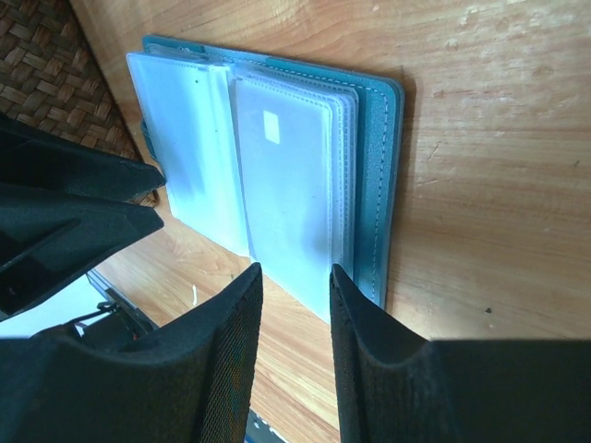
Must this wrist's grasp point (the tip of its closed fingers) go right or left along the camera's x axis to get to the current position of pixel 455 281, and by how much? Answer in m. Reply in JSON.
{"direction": "right", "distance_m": 0.051}

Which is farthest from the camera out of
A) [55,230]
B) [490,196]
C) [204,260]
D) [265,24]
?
[204,260]

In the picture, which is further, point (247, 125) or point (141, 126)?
point (141, 126)

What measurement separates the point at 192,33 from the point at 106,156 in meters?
0.083

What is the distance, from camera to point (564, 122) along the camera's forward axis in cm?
8.3

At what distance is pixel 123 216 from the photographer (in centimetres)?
19.0

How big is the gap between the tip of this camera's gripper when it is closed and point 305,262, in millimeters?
14

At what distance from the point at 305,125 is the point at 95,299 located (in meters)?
0.747

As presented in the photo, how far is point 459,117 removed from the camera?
101 millimetres

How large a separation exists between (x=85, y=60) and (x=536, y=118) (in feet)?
0.946

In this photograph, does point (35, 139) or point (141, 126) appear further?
point (141, 126)

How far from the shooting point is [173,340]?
0.255 ft

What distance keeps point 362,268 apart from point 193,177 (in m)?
0.106

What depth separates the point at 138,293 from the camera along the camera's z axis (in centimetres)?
52.5

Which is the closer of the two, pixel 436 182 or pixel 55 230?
pixel 436 182

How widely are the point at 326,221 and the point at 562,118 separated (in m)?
0.077

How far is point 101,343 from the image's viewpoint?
22.77 inches

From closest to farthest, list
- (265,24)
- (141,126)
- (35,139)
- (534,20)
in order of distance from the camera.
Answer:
(534,20)
(265,24)
(35,139)
(141,126)

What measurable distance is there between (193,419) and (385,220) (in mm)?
86

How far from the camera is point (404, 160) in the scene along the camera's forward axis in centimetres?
12.0

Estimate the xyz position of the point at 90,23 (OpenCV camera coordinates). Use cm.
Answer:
(-13.6, -13.1, 26.4)

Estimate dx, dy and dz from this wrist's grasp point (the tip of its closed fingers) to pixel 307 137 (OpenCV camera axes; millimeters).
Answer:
(4, -46, -21)

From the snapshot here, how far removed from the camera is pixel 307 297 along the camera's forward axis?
0.566 ft

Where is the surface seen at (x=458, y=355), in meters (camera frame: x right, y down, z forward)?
(0.014, 0.011, 0.032)

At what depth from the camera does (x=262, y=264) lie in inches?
7.49

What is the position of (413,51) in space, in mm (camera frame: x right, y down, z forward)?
(31, -45, 103)

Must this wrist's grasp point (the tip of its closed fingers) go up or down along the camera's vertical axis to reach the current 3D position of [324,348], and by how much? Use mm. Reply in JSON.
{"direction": "down", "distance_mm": 47}
